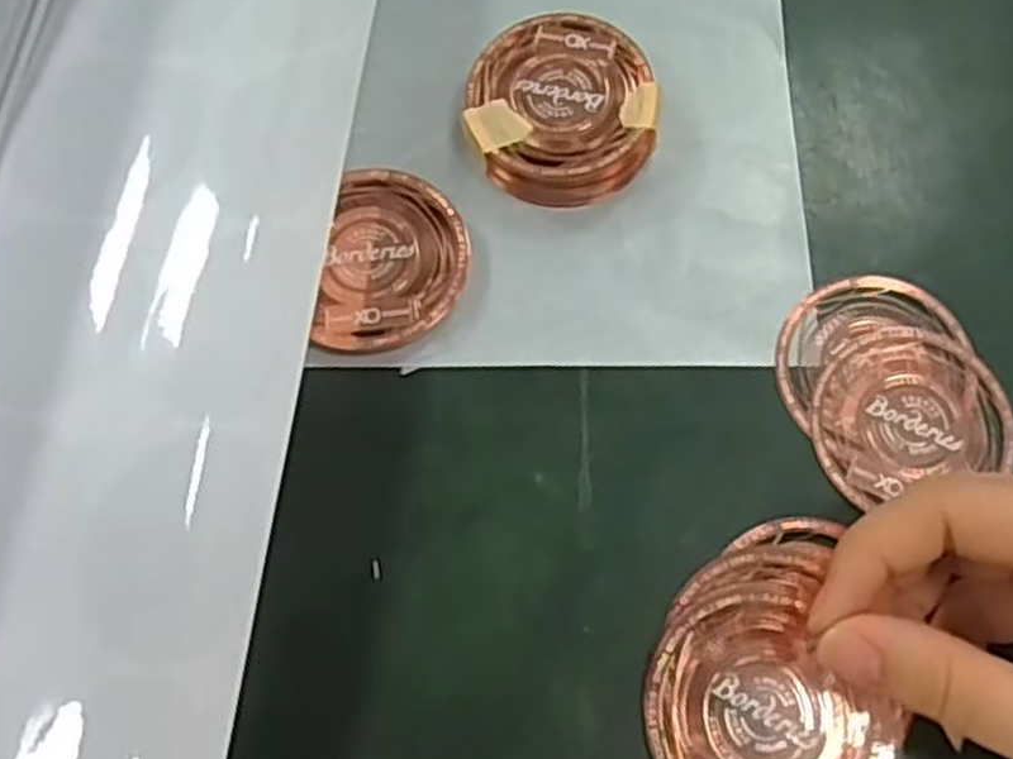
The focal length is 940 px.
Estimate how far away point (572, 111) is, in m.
0.30
